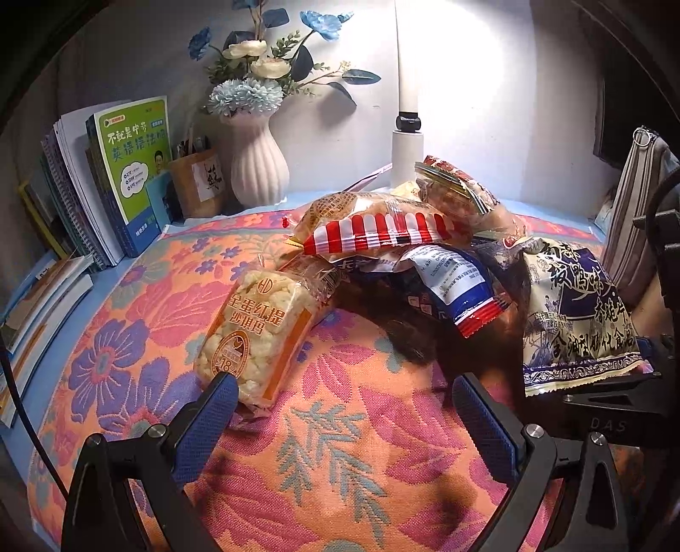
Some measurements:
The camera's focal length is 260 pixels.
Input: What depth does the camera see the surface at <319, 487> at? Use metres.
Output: approximately 0.108 m
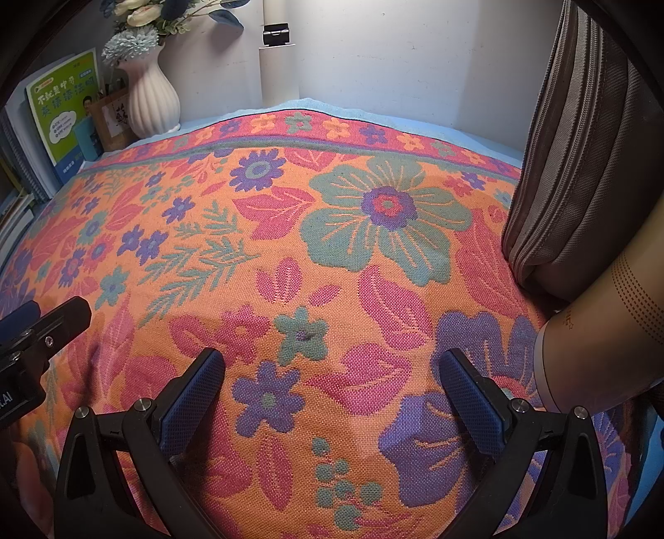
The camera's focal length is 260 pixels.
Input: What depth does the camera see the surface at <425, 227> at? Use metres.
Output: approximately 0.156 m
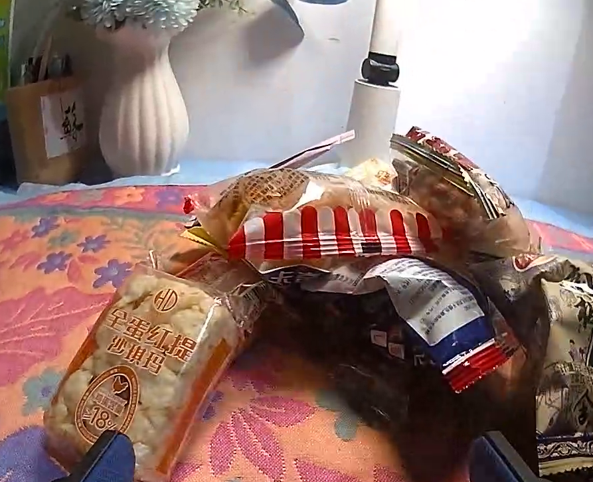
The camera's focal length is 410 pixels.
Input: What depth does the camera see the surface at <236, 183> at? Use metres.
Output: approximately 0.200 m
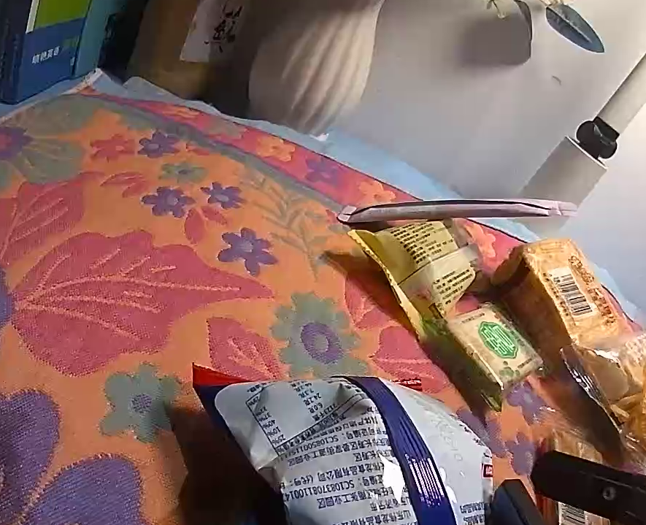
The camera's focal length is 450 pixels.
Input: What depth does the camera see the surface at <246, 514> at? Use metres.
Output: approximately 0.085 m
